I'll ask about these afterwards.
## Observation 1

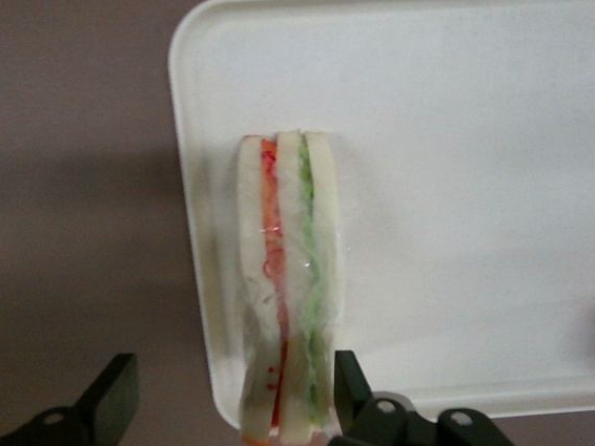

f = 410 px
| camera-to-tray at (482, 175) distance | 0.24 m |
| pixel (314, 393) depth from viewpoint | 0.16 m |
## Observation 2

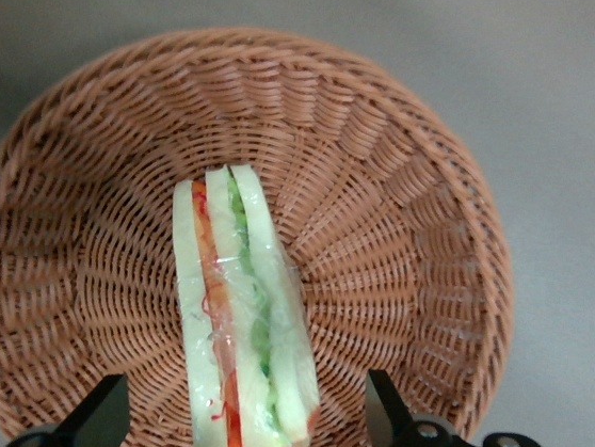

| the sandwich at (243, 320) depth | 0.17 m |
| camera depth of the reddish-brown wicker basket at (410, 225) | 0.25 m |
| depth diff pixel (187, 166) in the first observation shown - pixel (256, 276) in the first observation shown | 0.07 m |
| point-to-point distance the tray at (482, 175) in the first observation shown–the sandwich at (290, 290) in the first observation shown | 0.15 m |
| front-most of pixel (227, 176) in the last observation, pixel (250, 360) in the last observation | Pixel (250, 360) in the last observation |
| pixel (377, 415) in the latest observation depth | 0.13 m |
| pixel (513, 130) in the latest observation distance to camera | 0.26 m |
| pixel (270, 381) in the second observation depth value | 0.16 m |
